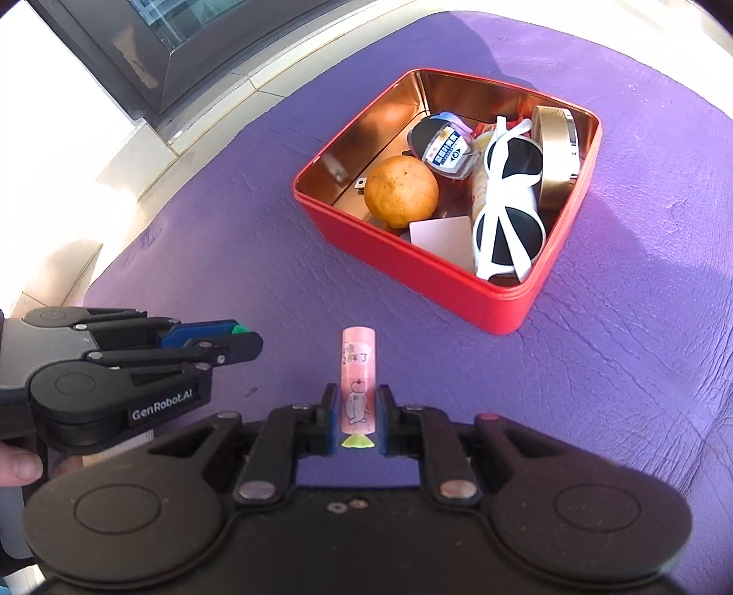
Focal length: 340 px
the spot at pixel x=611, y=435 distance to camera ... 15.8 cm
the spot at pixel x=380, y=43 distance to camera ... 43.1 cm
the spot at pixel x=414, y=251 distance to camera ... 18.3 cm
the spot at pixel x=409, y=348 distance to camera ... 22.6 cm
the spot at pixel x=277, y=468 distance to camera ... 6.3 cm
